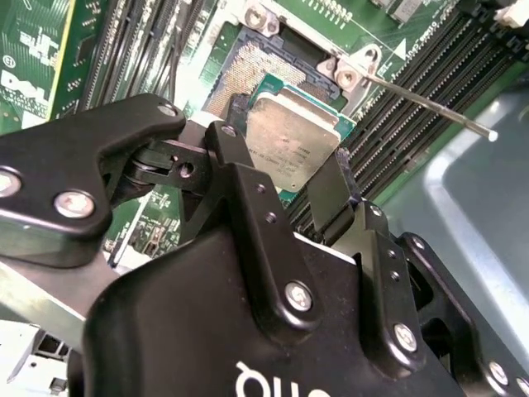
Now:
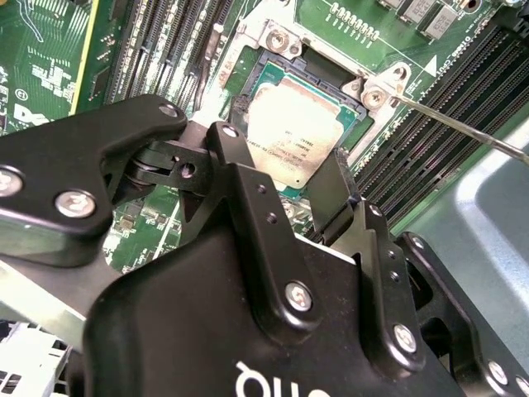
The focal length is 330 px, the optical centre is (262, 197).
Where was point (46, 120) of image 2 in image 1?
[33, 88]
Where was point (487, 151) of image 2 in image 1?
[455, 133]
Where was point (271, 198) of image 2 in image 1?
on the gripper
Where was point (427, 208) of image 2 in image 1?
[398, 190]
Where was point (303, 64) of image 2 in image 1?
[280, 42]
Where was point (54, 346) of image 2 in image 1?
hidden
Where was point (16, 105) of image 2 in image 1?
[4, 72]
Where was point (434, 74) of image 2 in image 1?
[403, 57]
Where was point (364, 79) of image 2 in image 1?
[338, 59]
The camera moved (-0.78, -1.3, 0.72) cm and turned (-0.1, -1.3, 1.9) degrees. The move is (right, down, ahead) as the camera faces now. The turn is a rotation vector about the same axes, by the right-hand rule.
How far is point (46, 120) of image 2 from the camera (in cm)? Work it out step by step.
Match in image 1: (33, 88)
Lens distortion: small
Without the rotation = (33, 88) rotated by (0.1, 1.3, -1.9) degrees = (40, 96)
Parallax in y = 96 - 120 = -24 px
Pixels from centre = 96 - 197 = -101 px
Depth = (focal length * move down - pixels from centre * move ahead) / parallax = (330 * (-1.3) - (-101) * 0.72) / (-24) = (-429 - (-72.72)) / (-24) = -356.28 / (-24) = 14.8 cm
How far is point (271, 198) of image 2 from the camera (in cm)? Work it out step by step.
Match in image 1: it moves with the camera, so can't triangulate
Estimated depth ≈ 9.0 cm
